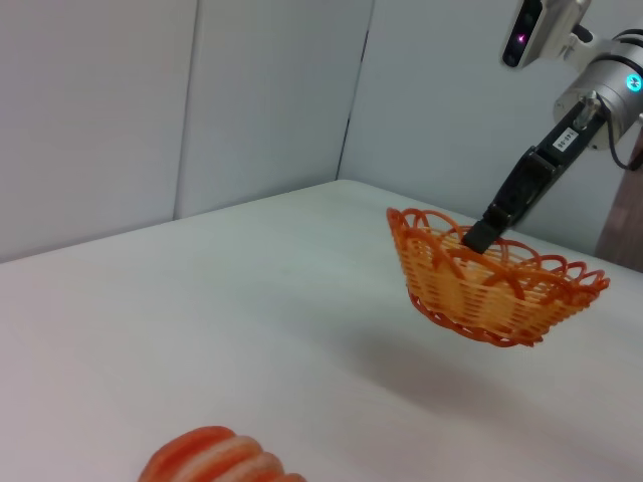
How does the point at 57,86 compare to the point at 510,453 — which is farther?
the point at 57,86

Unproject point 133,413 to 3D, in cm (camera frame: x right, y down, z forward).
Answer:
(-9.8, 9.1, 33.2)

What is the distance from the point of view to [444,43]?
822mm

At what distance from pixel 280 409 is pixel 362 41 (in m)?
0.62

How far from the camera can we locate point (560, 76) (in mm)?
768

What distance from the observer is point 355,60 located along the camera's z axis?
33.58 inches

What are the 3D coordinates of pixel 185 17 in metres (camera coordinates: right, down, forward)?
(-0.111, -0.195, 0.531)

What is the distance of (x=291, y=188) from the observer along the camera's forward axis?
0.82 metres

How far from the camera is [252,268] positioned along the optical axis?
1.797 ft

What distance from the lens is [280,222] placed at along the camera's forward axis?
685mm

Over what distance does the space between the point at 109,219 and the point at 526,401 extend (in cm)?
37.0

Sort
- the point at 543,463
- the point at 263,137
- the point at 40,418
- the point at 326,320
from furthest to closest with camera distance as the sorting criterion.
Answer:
the point at 263,137
the point at 326,320
the point at 543,463
the point at 40,418

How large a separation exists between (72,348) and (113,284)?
0.310ft

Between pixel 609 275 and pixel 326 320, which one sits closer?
pixel 326 320

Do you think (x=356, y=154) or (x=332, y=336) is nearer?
(x=332, y=336)

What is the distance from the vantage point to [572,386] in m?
0.46

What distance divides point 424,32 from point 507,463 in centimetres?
62.9

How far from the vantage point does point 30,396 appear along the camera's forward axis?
0.33 meters

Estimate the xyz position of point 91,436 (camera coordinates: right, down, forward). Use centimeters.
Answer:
(-11.1, 9.7, 30.9)

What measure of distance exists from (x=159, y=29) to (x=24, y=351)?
28.5 centimetres

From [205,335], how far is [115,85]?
0.22m

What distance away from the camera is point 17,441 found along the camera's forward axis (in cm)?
29.6

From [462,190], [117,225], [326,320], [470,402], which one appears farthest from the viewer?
[462,190]
